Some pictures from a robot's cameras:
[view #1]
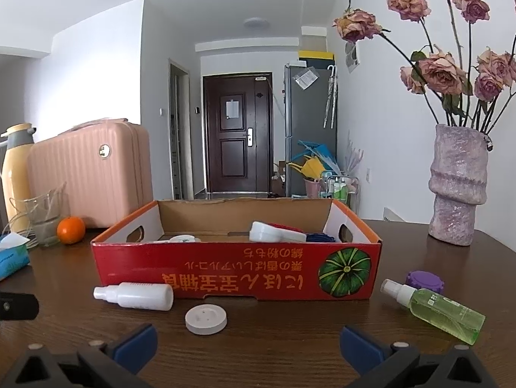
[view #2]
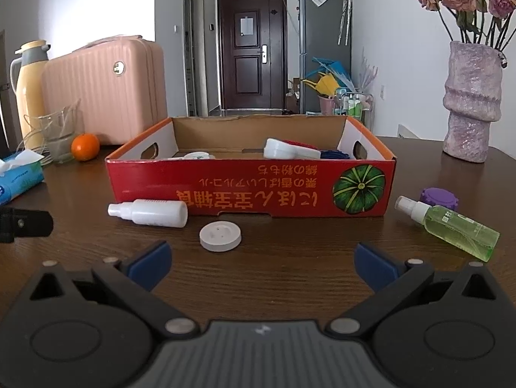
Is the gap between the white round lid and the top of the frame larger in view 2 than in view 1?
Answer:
No
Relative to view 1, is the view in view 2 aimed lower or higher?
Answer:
Lower
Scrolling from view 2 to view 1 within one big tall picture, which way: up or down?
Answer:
Up
